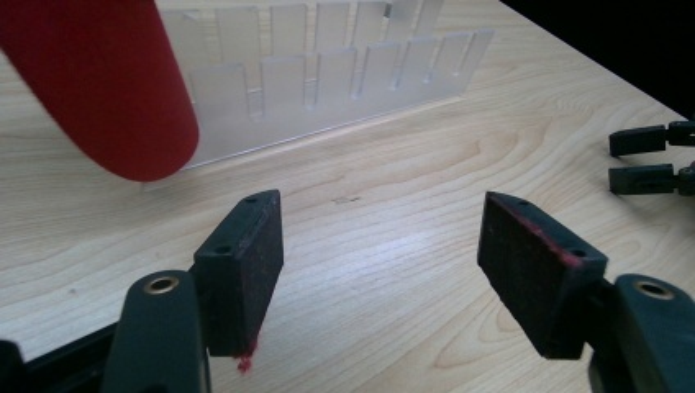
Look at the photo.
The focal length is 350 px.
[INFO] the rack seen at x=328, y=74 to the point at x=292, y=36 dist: 0.065 m
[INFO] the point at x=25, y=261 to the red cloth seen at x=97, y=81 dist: 0.113 m
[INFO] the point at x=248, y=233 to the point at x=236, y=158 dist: 0.170 m
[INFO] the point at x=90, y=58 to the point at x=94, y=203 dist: 0.116 m
